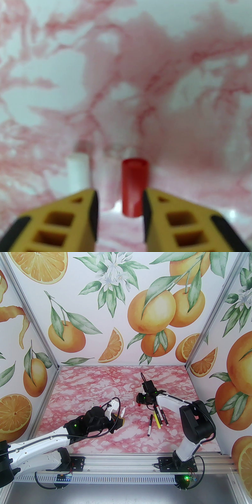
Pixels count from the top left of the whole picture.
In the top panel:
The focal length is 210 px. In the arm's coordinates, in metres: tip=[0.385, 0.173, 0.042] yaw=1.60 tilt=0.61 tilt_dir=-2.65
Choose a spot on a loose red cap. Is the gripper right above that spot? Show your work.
Loose red cap: pixel (134, 186)
Going straight down, the gripper lands at: (138, 183)
Gap right in the picture ≈ -0.002 m
Gap up in the picture ≈ -0.003 m
Picture right, in the arm's axes = (cos(yaw), sin(yaw)) = (cos(1.60), sin(1.60)) = (-0.029, 1.000)
Picture up, in the arm's axes = (-sin(yaw), cos(yaw)) = (-1.000, -0.029)
Move = gap right × picture right + gap up × picture up = -0.002 × (-0.029, 1.000) + (-0.003) × (-1.000, -0.029) = (0.003, -0.002) m
Goal = tip + move = (0.385, 0.173) + (0.003, -0.002) = (0.388, 0.171) m
Distance to move = √(0.003² + (-0.002)²) = 0.004 m
Lined up (within 0.02 m)? 0.004 < 0.02, so yes
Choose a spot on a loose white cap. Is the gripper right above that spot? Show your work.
Loose white cap: pixel (78, 171)
Going straight down, the gripper lands at: (138, 183)
Gap right in the picture ≈ -0.039 m
Gap up in the picture ≈ 0.003 m
Picture right, in the arm's axes = (cos(yaw), sin(yaw)) = (cos(1.60), sin(1.60)) = (-0.029, 1.000)
Picture up, in the arm's axes = (-sin(yaw), cos(yaw)) = (-1.000, -0.029)
Move = gap right × picture right + gap up × picture up = -0.039 × (-0.029, 1.000) + 0.003 × (-1.000, -0.029) = (-0.002, -0.039) m
Goal = tip + move = (0.385, 0.173) + (-0.002, -0.039) = (0.383, 0.134) m
Distance to move = √((-0.002)² + (-0.039)²) = 0.039 m
Lined up (within 0.02 m)? 0.039 ≥ 0.02, so no
